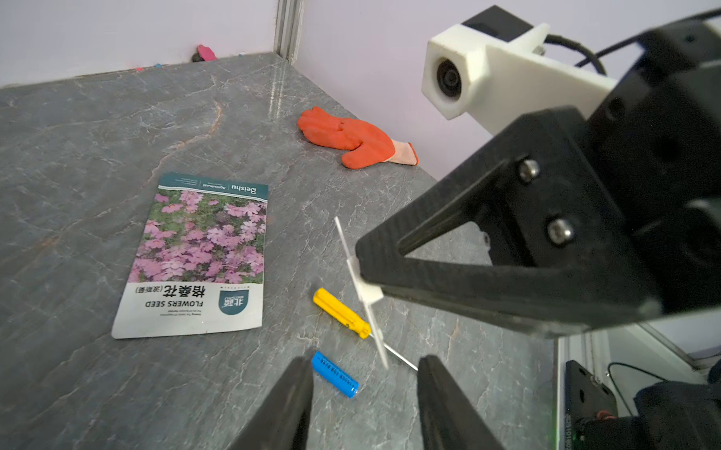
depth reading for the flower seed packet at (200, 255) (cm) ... 26.4
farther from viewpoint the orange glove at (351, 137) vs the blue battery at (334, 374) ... orange glove
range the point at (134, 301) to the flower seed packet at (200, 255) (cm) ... 5.9
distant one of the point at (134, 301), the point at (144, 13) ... point at (144, 13)
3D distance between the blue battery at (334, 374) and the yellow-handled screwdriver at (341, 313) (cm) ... 5.2
